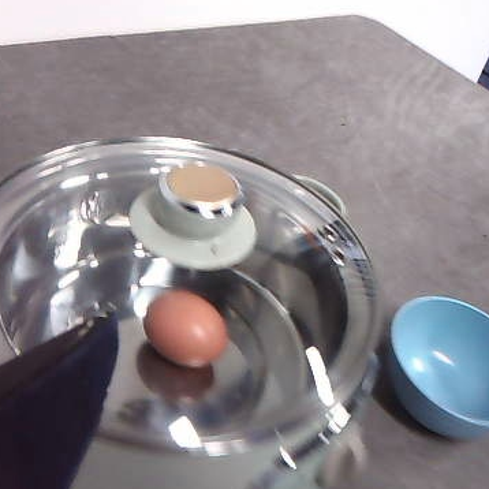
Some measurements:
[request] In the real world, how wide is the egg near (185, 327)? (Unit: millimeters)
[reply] The egg near (185, 327): about 58 mm.
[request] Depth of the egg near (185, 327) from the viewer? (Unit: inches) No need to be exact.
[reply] Close to 16 in.
